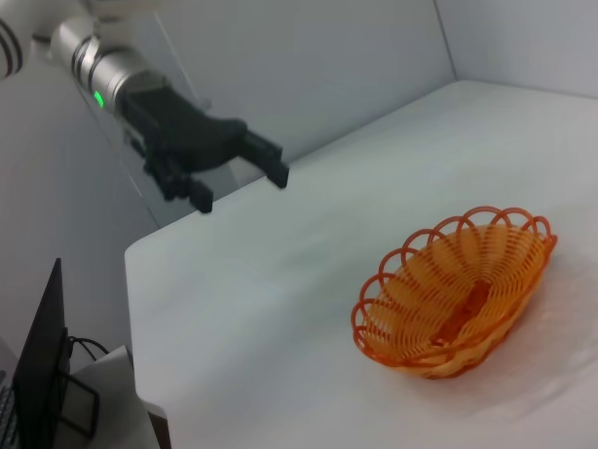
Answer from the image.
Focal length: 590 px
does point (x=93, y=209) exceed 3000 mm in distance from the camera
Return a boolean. False
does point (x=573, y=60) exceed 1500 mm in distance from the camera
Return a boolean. False
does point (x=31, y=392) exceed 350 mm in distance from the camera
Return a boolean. True
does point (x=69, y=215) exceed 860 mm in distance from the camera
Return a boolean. True
